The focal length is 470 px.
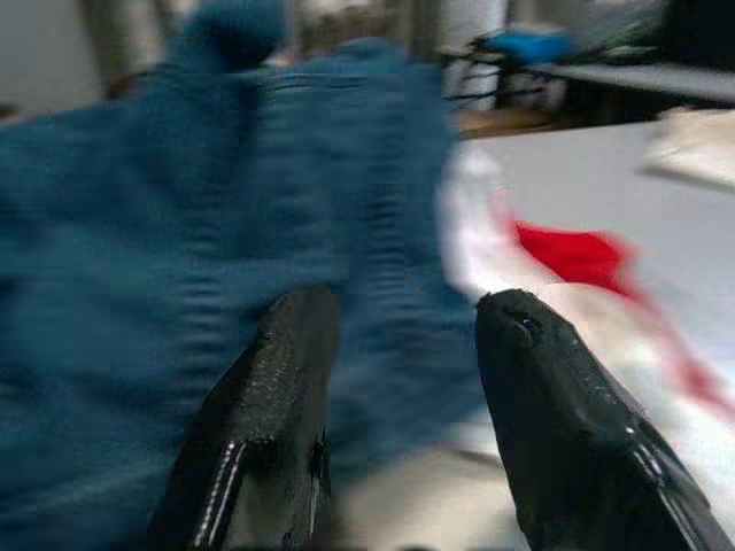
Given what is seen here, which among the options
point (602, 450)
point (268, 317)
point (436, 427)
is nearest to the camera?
point (602, 450)

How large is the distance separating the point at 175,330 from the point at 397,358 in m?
0.07

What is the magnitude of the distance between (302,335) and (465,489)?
4.62 inches

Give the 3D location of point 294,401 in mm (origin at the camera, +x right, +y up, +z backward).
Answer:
(-10, -18, -64)

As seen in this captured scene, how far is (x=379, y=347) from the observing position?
0.497 ft

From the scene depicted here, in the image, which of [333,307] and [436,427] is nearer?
[333,307]

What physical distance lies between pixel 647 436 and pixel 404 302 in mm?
104

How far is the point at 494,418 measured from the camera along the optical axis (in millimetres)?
89

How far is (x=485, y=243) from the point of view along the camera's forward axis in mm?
252

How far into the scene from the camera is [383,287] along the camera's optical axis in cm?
16.2

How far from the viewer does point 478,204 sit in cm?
26.0

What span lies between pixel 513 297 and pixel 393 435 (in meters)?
0.08

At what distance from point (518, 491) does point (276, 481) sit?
0.04 metres

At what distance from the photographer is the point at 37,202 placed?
162 millimetres

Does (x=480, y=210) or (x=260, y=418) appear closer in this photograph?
(x=260, y=418)

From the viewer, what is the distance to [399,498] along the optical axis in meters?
0.16

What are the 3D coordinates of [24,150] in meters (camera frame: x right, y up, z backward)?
(-0.126, 0.045, -0.171)

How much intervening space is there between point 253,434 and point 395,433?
0.10 m

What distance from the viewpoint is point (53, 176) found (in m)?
0.17

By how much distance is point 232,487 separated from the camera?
0.06 m

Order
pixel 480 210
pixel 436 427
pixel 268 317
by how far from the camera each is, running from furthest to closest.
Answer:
pixel 480 210 → pixel 436 427 → pixel 268 317

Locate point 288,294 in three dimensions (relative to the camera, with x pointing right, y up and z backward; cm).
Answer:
(-1.5, -0.4, -8.9)

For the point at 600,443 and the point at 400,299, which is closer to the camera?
the point at 600,443
